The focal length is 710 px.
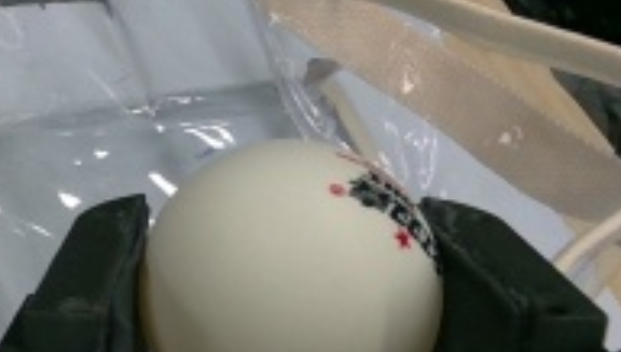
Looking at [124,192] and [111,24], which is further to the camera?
[111,24]

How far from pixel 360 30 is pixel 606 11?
144.4cm

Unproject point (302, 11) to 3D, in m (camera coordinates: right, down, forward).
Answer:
(-0.004, -0.059, 0.260)

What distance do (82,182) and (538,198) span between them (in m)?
0.204

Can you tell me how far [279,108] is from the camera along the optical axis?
0.393 m

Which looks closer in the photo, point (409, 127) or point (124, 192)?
point (124, 192)

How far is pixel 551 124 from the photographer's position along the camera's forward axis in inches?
8.80

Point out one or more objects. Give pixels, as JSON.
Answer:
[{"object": "white ball", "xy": [286, 292]}]

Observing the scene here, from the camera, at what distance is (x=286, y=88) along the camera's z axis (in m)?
0.380

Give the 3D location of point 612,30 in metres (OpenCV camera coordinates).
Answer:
(0.624, -0.301, 1.568)

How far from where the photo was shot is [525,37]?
188 mm

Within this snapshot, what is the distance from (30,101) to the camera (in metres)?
0.336

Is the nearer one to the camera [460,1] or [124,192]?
[460,1]

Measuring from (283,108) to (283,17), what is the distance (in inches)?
5.10

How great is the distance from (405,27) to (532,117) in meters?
0.055

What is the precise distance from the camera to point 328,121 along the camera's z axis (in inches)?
15.68

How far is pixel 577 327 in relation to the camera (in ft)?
0.233

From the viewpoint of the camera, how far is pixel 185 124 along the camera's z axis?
1.196ft
